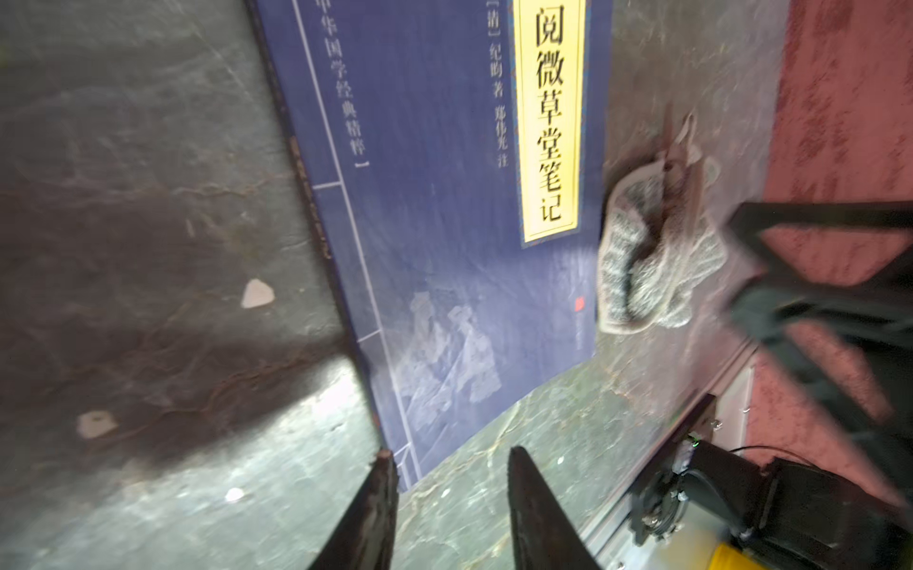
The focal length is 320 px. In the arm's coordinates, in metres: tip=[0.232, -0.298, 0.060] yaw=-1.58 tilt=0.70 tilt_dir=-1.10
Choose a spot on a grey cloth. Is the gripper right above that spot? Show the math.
Grey cloth: at (661, 248)
Going straight down, the gripper lands at: (395, 407)
Gap right in the picture ~ 0.191 m
Gap up in the picture ~ 0.052 m
Picture right, in the arm's axes = (cos(yaw), sin(yaw)) = (cos(-1.58), sin(-1.58)) = (-0.009, -1.000)
Picture up, in the arm's axes = (-sin(yaw), cos(yaw)) = (1.000, -0.009)
Move = gap right * picture right + gap up * picture up = 0.191 * (-0.009, -1.000) + 0.052 * (1.000, -0.009) = (0.050, -0.191) m
New position = tip + move = (0.232, -0.298) + (0.050, -0.191) = (0.282, -0.489) m
Distance to move = sqrt(0.050**2 + (-0.191)**2) = 0.197 m
Lined up (within 0.02 m)? 0.197 >= 0.02, so no
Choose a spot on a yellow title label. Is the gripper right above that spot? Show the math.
Yellow title label: at (549, 22)
Going straight down, the gripper lands at: (395, 407)
Gap right in the picture ~ 0.065 m
Gap up in the picture ~ 0.141 m
Picture right, in the arm's axes = (cos(yaw), sin(yaw)) = (cos(-1.58), sin(-1.58)) = (-0.009, -1.000)
Picture up, in the arm's axes = (-sin(yaw), cos(yaw)) = (1.000, -0.009)
Move = gap right * picture right + gap up * picture up = 0.065 * (-0.009, -1.000) + 0.141 * (1.000, -0.009) = (0.140, -0.066) m
New position = tip + move = (0.232, -0.298) + (0.140, -0.066) = (0.372, -0.364) m
Distance to move = sqrt(0.140**2 + (-0.066)**2) = 0.155 m
Lined up (within 0.02 m)? 0.155 >= 0.02, so no
